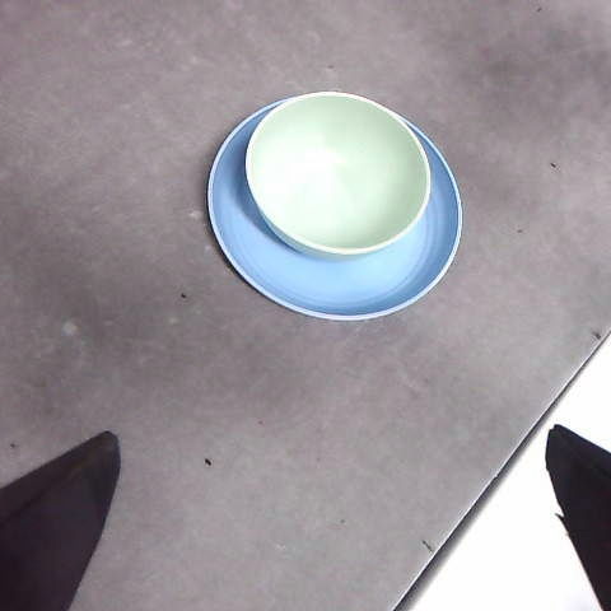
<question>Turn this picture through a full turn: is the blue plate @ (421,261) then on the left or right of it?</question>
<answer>right</answer>
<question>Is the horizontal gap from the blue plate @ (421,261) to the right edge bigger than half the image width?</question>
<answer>no</answer>
